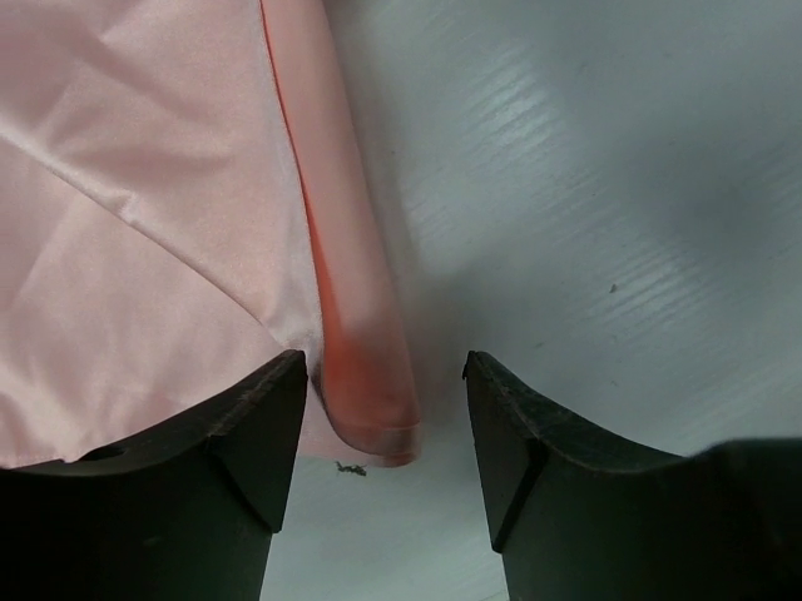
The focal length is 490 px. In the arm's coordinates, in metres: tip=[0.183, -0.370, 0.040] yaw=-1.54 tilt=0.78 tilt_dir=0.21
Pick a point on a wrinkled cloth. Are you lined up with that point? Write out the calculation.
Wrinkled cloth: pixel (191, 237)
Where the gripper would land if lowered vertically: (392, 353)
Offset right in the picture ≈ -0.081 m
Offset up in the picture ≈ 0.039 m
Picture right, in the arm's axes = (cos(yaw), sin(yaw)) = (cos(-1.54), sin(-1.54)) = (0.031, -1.000)
Picture up, in the arm's axes = (-sin(yaw), cos(yaw)) = (1.000, 0.031)
Move = offset right * picture right + offset up * picture up = -0.081 * (0.031, -1.000) + 0.039 * (1.000, 0.031) = (0.036, 0.082) m
Target = tip + move = (0.183, -0.370) + (0.036, 0.082) = (0.219, -0.288) m
Distance to move = sqrt(0.036^2 + 0.082^2) = 0.090 m
Lined up (within 0.02 m)? 0.090 >= 0.02, so no
